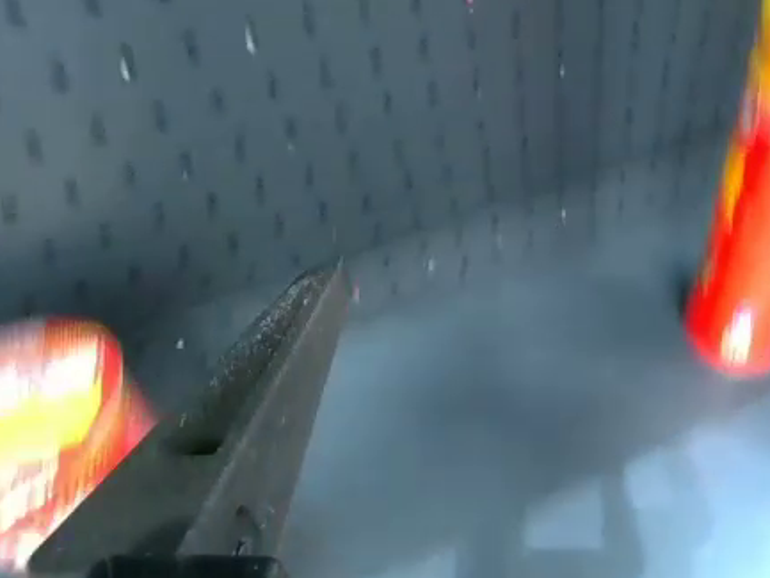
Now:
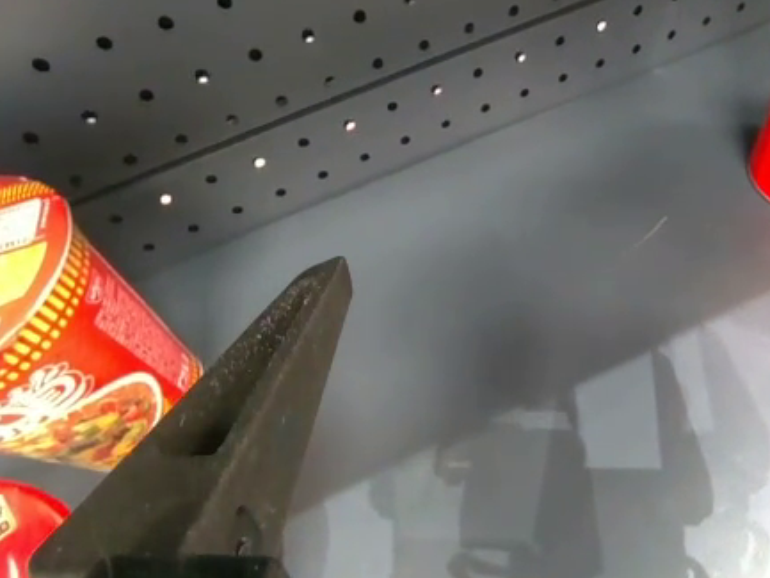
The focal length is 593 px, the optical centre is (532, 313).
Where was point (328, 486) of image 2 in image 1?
out of view
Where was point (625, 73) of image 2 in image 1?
[579, 241]
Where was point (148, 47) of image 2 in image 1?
[193, 221]
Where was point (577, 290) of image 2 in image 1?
[539, 425]
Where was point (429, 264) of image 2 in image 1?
[411, 398]
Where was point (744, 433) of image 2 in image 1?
[680, 555]
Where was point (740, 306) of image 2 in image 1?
[676, 442]
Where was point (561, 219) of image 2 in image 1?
[526, 362]
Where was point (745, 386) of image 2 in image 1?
[681, 513]
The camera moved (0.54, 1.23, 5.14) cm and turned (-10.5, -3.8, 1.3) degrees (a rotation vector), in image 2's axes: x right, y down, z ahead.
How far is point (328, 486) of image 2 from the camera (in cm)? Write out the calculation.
Same point in image 1: out of view, so can't triangulate
Depth ≈ 24.3 cm
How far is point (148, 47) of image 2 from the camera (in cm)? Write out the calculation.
Same point in image 1: (193, 221)
Lens distortion: small
Without the rotation = (193, 221) rotated by (10.5, 3.8, -1.3) degrees = (227, 118)
Disparity in x = 227 - 148 = 79 px
Pixels from centre = 227 - 532 = -305 px
Depth = (focal length * move right - pixels from centre * move ahead) / disparity = (593 * 0.54 - (-305) * 5.14) / 79 = (320.22 - (-1567.7)) / 79 = 1887.92 / 79 = 23.9 cm
